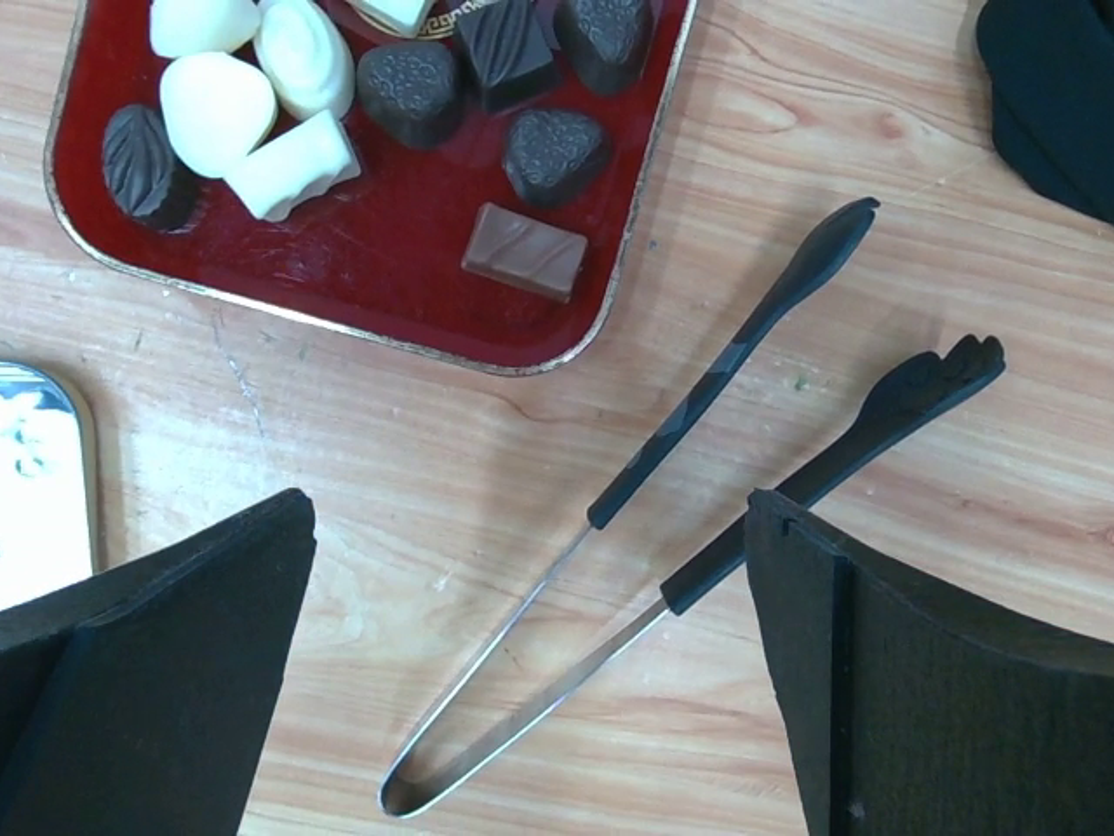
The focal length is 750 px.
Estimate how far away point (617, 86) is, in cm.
23.0
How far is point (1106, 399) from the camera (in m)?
0.25
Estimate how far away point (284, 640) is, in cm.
13.3
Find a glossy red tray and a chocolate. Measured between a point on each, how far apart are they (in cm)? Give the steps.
Glossy red tray: at (350, 269), depth: about 23.6 cm
Chocolate: at (524, 253), depth: about 22.3 cm
Difference across the image: about 5.5 cm
Depth difference = 23.6 - 22.3 = 1.3 cm
Total distance = sqrt(difference across the image^2 + depth difference^2) = sqrt(5.5^2 + 1.3^2) = 5.7 cm
